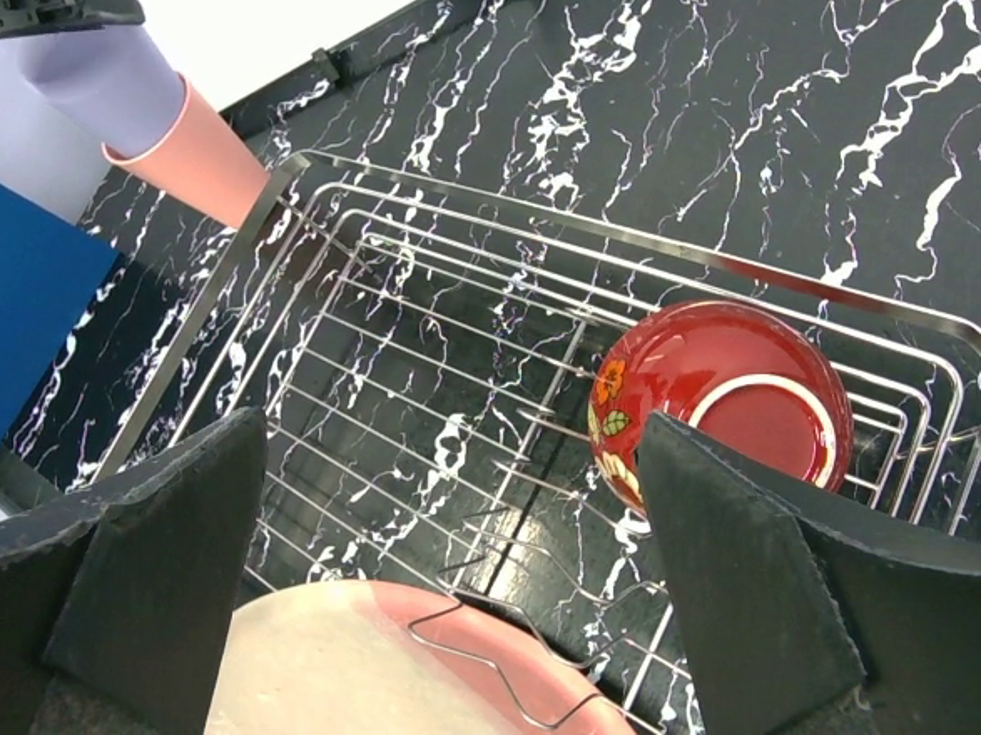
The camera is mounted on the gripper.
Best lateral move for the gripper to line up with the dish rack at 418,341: left.
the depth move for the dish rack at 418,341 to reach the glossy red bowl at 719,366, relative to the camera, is closer
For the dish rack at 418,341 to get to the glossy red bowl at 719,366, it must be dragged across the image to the right.
